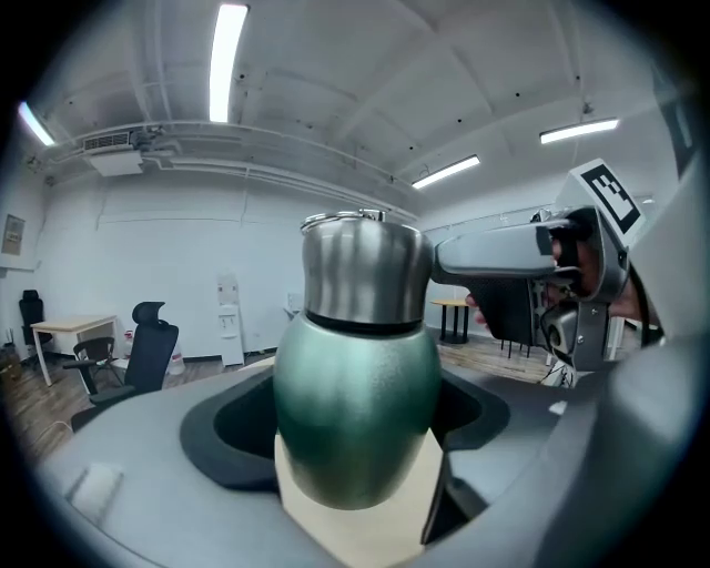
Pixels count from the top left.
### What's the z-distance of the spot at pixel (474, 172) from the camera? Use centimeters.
271.9 cm.

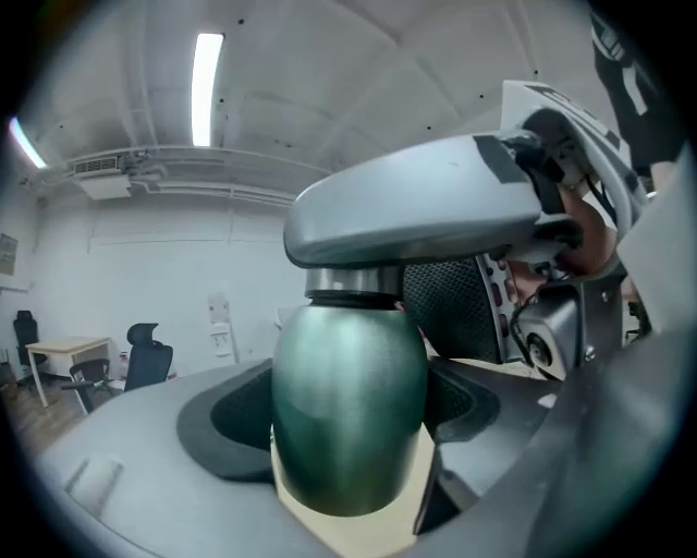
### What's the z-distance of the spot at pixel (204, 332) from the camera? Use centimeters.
180.3 cm.

